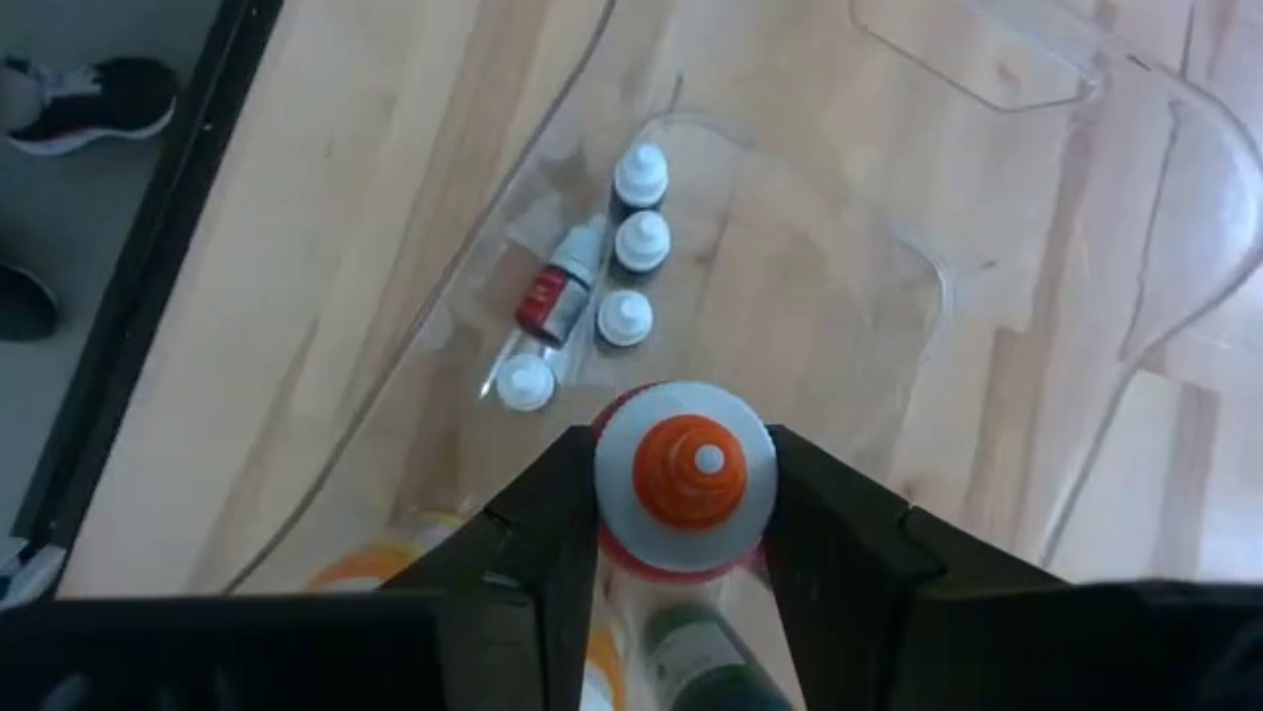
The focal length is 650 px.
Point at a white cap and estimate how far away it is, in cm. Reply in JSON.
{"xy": [523, 376], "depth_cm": 19.7}
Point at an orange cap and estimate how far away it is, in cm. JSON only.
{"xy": [691, 461], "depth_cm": 8.6}
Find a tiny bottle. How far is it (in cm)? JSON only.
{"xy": [559, 295], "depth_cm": 22.0}
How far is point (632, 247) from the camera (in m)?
0.21
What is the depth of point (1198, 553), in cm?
25.6
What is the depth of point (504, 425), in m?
0.23
